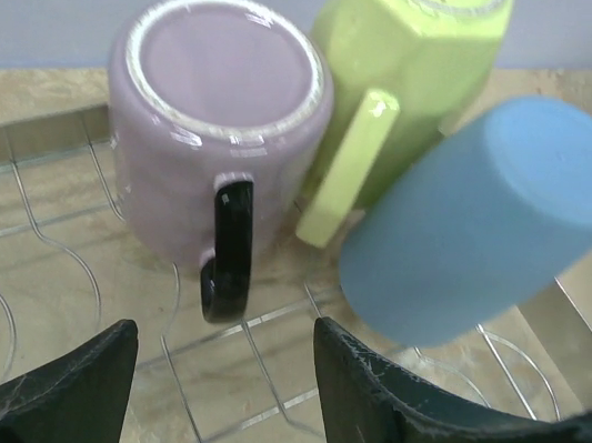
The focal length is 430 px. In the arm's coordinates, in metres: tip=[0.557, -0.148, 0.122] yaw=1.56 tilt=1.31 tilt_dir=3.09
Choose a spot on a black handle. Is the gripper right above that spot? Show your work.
Black handle: pixel (227, 271)
Spot straight below the gripper: (204, 384)
Error right in the image: about 0.001 m
Error up in the image: about 0.020 m
Image right, in the arm's axes = (cos(yaw), sin(yaw)) = (cos(1.56), sin(1.56)) = (0.011, 1.000)
Image up, in the arm's axes = (-sin(yaw), cos(yaw)) = (-1.000, 0.011)
Move = error right * image right + error up * image up = 0.001 * (0.011, 1.000) + 0.020 * (-1.000, 0.011) = (-0.020, 0.001) m
Target = tip + move = (0.557, -0.148) + (-0.020, 0.001) = (0.537, -0.147) m
Length of the move = sqrt((-0.020)^2 + 0.001^2) = 0.02002 m
Lined up (within 0.02 m)? 0.02002 >= 0.02, so no
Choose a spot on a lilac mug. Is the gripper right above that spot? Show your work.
Lilac mug: pixel (222, 88)
Spot straight below the gripper: (204, 384)
Error right in the image: about -0.007 m (as if seen from straight overhead; perspective puts the point's pixel right of the landing spot)
Error up in the image: about 0.075 m
Image right, in the arm's axes = (cos(yaw), sin(yaw)) = (cos(1.56), sin(1.56)) = (0.011, 1.000)
Image up, in the arm's axes = (-sin(yaw), cos(yaw)) = (-1.000, 0.011)
Move = error right * image right + error up * image up = -0.007 * (0.011, 1.000) + 0.075 * (-1.000, 0.011) = (-0.075, -0.006) m
Target = tip + move = (0.557, -0.148) + (-0.075, -0.006) = (0.482, -0.154) m
Length of the move = sqrt((-0.075)^2 + (-0.006)^2) = 0.075 m
Lined up (within 0.02 m)? 0.075 >= 0.02, so no
